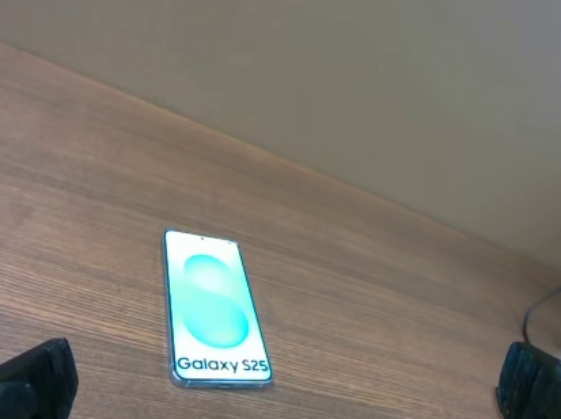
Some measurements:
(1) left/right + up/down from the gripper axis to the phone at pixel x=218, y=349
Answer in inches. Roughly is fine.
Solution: Left 2 in, then down 6 in.
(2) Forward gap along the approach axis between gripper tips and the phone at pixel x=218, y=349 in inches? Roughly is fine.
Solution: 6 in.
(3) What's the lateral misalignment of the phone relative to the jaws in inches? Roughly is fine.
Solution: Left 2 in.
